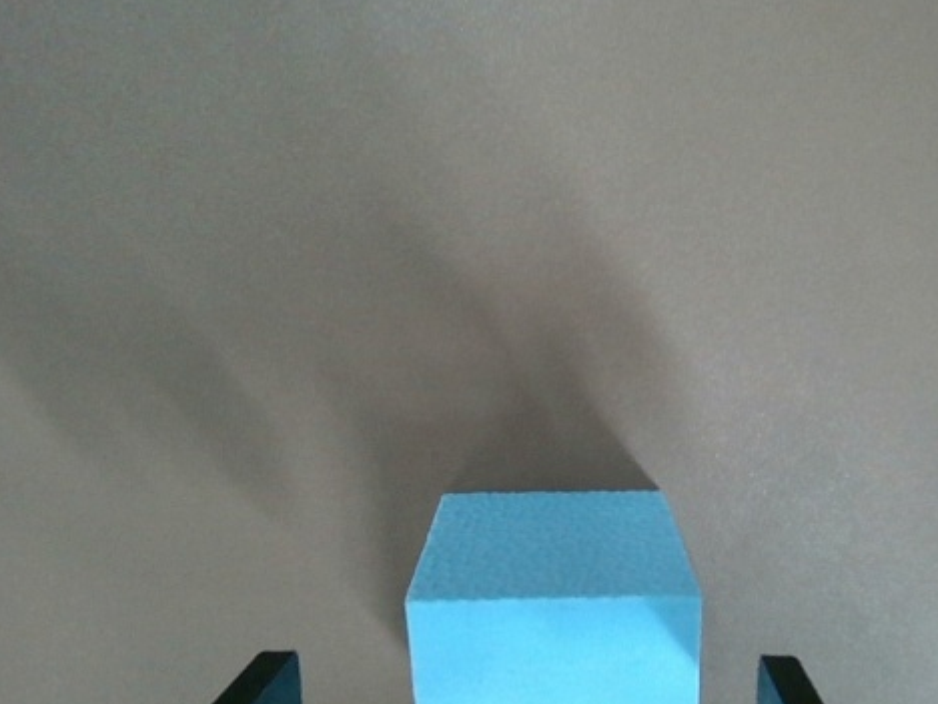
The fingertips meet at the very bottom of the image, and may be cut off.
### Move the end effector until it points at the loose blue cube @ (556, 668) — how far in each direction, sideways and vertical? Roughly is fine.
right: 6 millimetres; up: 9 millimetres

